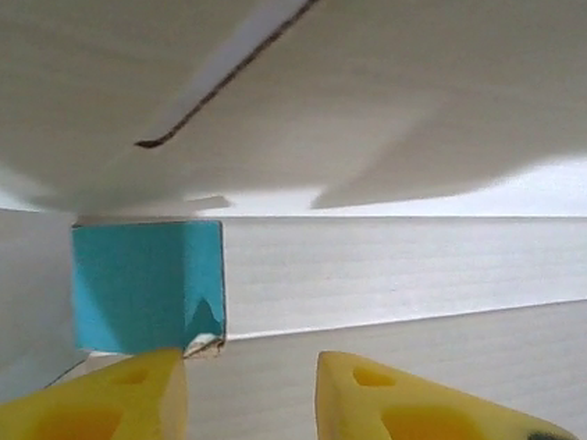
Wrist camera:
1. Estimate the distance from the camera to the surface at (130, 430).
Somewhere near 6.6 cm.
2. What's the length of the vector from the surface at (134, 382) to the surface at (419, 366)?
Close to 9.6 cm.
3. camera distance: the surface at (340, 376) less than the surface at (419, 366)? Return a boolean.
True
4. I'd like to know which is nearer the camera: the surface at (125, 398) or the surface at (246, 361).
The surface at (125, 398), I think.
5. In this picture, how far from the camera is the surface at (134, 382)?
8.0 cm or so.
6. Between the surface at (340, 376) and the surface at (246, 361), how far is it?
Best guess: 5.7 cm.
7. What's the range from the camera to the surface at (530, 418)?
Estimated at 7.3 cm.
